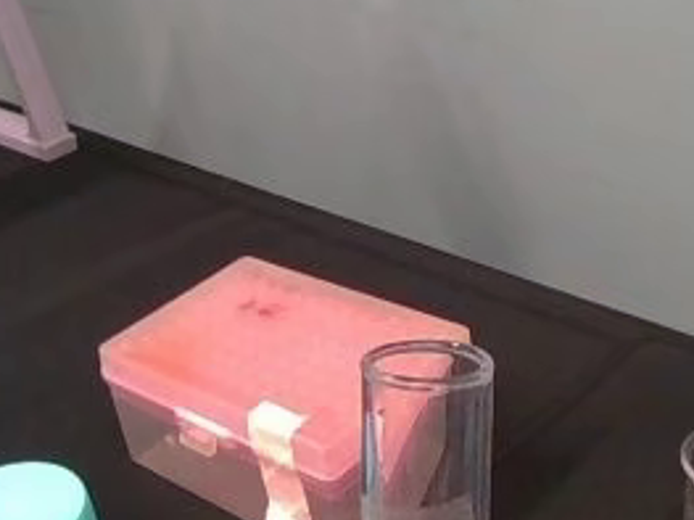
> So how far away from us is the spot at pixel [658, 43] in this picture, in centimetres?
71.6
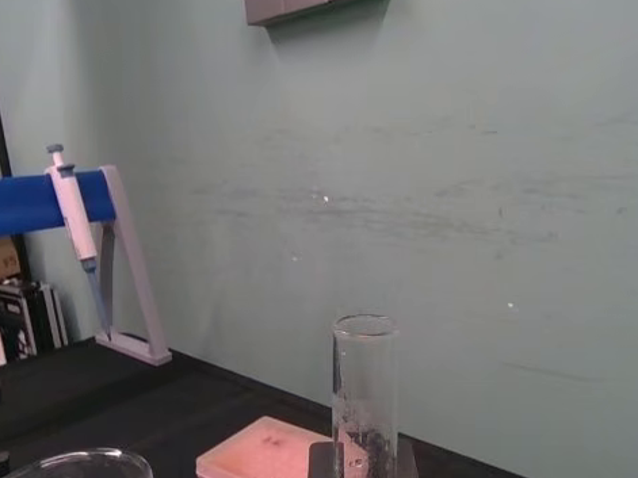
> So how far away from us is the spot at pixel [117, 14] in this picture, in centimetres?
120.7
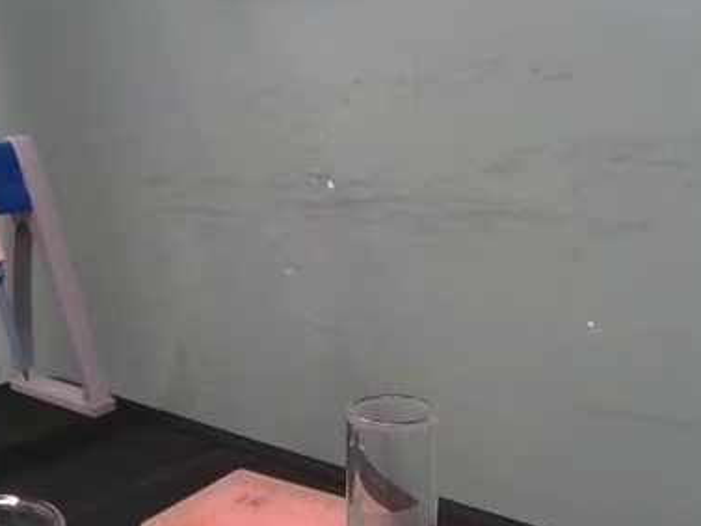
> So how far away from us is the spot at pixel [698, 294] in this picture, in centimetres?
64.7
